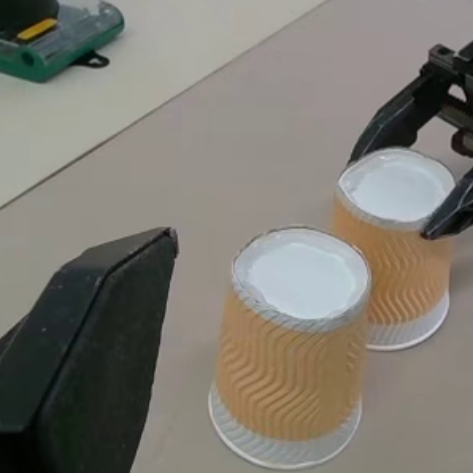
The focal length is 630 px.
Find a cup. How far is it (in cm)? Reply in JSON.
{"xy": [286, 396], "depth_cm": 23.5}
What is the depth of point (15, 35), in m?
0.48
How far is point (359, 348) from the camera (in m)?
0.24
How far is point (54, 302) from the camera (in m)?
0.07
